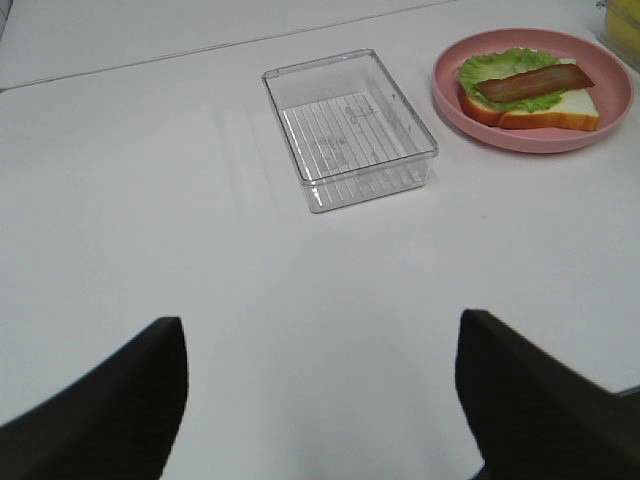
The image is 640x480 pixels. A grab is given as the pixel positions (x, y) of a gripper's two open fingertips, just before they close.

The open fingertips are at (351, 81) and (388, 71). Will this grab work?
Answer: No

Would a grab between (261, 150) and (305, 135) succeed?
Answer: Yes

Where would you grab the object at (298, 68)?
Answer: [[375, 116], [415, 106]]

